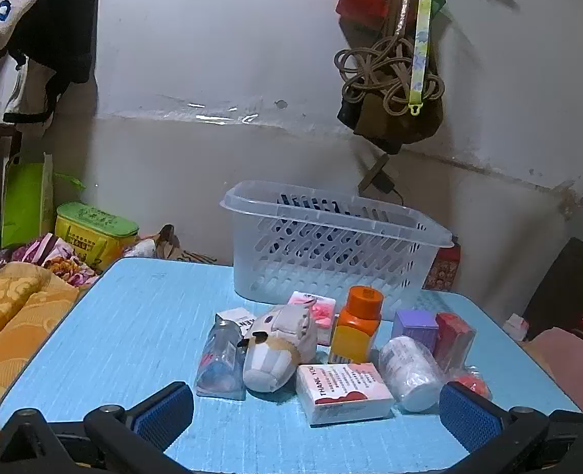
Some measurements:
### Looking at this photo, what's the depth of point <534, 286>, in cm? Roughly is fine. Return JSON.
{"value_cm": 127}

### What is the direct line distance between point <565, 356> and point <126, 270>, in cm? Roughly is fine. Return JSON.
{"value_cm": 101}

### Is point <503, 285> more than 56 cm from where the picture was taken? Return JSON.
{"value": true}

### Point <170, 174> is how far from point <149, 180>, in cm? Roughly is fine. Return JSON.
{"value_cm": 7}

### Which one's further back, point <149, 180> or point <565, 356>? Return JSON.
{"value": "point <149, 180>"}

